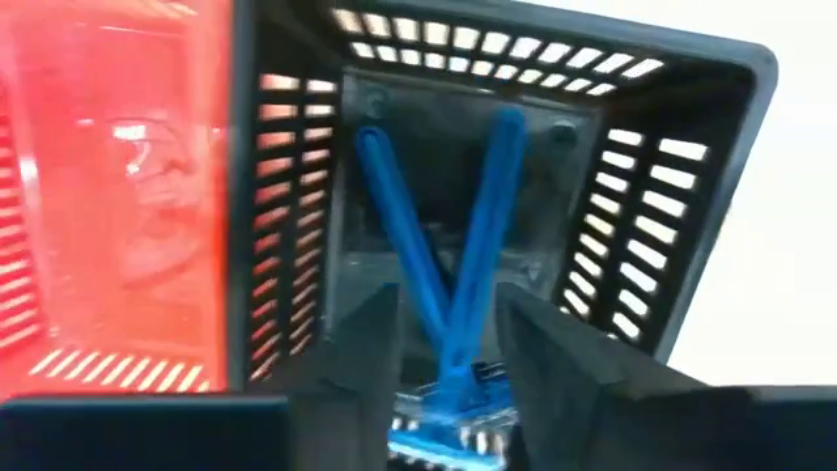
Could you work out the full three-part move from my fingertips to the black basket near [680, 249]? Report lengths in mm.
53 mm right, 17 mm up, 2 mm back
